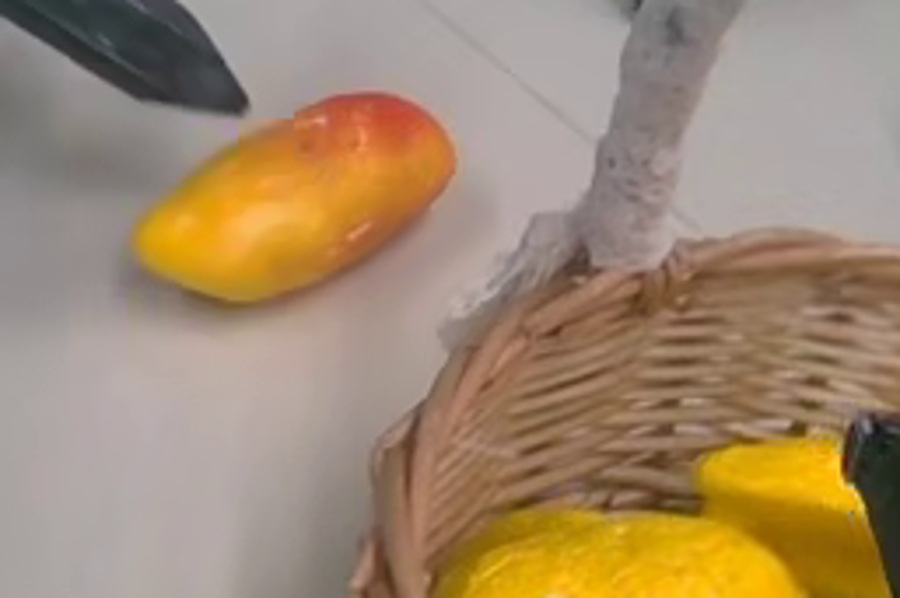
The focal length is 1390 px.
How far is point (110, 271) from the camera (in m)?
0.428
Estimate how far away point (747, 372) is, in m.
0.322
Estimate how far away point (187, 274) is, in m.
0.399
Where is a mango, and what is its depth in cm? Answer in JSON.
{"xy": [288, 204], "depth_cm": 40.3}
